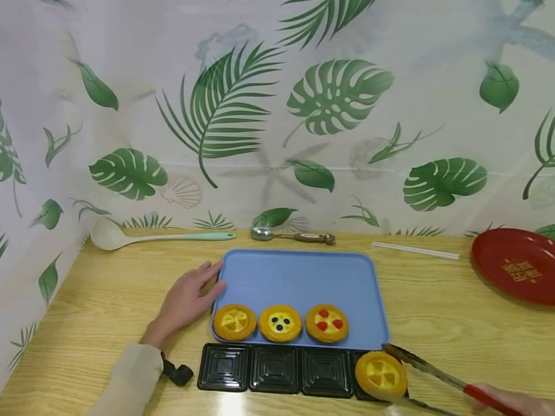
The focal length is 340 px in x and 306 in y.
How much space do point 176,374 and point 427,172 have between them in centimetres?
57.0

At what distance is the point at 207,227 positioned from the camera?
76.6 centimetres

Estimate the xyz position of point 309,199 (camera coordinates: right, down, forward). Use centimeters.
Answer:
(6.4, -1.7, 70.3)

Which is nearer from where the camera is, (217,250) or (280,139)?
(280,139)

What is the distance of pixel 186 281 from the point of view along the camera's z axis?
0.608 m

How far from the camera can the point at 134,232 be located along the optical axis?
773 mm

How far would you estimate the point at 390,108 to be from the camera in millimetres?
544

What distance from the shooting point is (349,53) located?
47.8 cm

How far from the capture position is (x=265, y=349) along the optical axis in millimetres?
559

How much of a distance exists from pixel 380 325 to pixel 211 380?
30.0 cm

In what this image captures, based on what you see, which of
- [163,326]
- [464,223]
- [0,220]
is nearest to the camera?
[0,220]

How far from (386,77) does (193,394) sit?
0.597 m

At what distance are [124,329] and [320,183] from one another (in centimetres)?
46.7

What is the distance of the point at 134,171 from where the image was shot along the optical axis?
2.110 ft

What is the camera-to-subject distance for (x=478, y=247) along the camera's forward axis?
721mm

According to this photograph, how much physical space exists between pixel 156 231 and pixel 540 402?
71.8cm

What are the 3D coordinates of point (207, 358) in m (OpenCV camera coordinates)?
(-0.115, 0.277, 0.550)

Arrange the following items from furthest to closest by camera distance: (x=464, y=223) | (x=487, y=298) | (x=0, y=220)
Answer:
(x=464, y=223)
(x=487, y=298)
(x=0, y=220)

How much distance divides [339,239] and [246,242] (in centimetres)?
20.5

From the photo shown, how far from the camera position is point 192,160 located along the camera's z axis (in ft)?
2.043

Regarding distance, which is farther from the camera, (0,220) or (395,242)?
(395,242)

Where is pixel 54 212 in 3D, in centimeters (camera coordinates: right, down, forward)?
(-38.4, 0.8, 56.3)

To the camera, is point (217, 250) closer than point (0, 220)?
No
